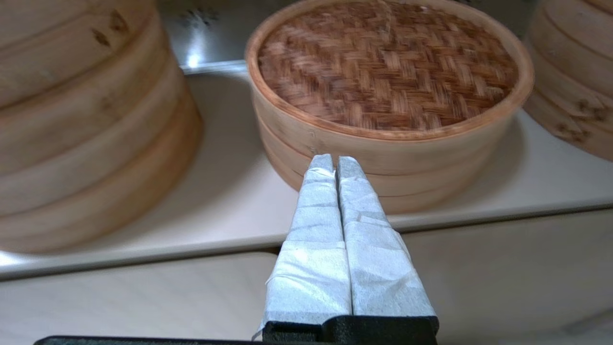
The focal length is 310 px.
(1) How far is the spot at (417, 25) from where the picture was taken? Report lengths in millimeters.
Solution: about 325 mm
(2) Estimate the distance from the camera to the low steamer seen at (383, 178). Report lengths in millimeters.
Solution: about 262 mm
(3) what is distance of the spot at (173, 25) to the camera
Report lengths in millimeters.
Solution: about 581 mm
(4) Depth to the spot at (28, 40), please. Report lengths in millimeters.
Solution: about 191 mm
(5) Where along the depth axis is the spot at (164, 317), counting from the camera? Report lengths in millimeters.
Solution: about 430 mm
(6) Which one is closer up, the spot at (568, 24) or the spot at (509, 81)?
Solution: the spot at (509, 81)
